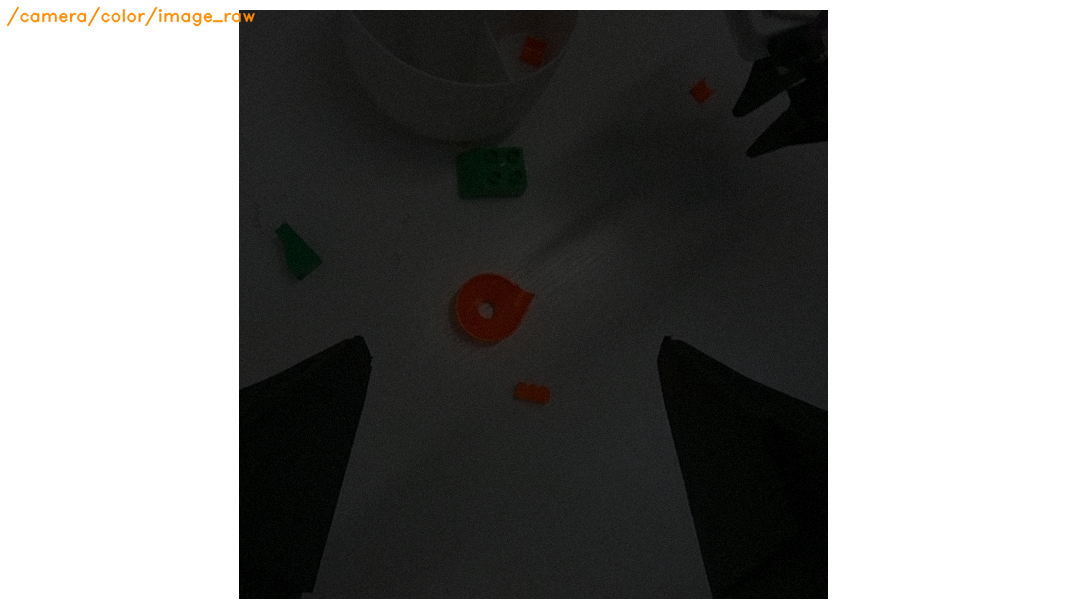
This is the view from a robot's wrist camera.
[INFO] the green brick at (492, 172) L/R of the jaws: left
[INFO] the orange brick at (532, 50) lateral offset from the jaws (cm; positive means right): +0.8
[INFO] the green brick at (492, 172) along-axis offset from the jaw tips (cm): 21.6
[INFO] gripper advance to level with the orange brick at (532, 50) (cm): 30.8
